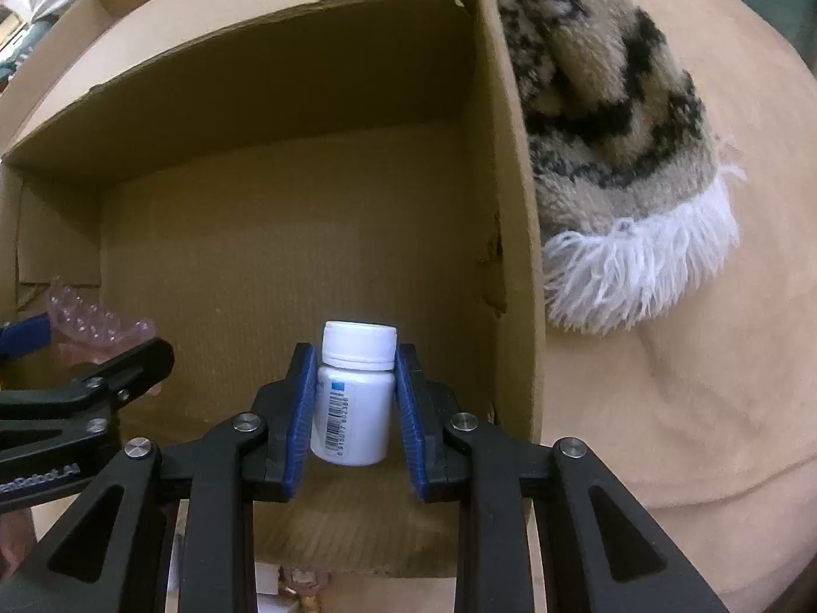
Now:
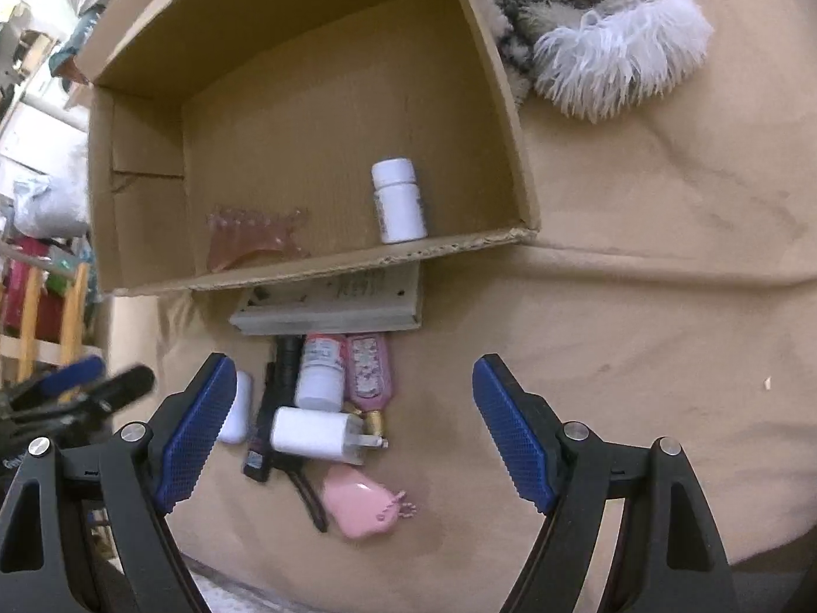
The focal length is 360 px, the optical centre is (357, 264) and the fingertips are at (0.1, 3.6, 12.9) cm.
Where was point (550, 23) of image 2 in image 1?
[571, 213]
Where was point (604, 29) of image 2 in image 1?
[634, 240]
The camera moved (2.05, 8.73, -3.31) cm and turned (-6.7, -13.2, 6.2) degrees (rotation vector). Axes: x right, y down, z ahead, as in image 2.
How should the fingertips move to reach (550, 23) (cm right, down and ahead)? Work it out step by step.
Same point in image 1: (571, 213)
Lens distortion: too large to triangulate
Estimated depth ≈ 15.6 cm
Right of the camera ≈ 11.6 cm
Down from the camera ≈ -14.4 cm
Offset = (right, down, depth) - fingertips = (11.6, -14.4, 15.6) - (0.1, 3.6, 12.9) = (11.5, -18.0, 2.7) cm
Between the fingers? no
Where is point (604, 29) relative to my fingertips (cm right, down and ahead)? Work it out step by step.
Same point in image 1: (634, 240)
Lens distortion: too large to triangulate
Estimated depth ≈ 12.9 cm
Right of the camera ≈ 13.4 cm
Down from the camera ≈ -12.8 cm
Offset = (right, down, depth) - fingertips = (13.4, -12.8, 12.9) - (0.1, 3.6, 12.9) = (13.3, -16.4, 0.0) cm
Between the fingers? no
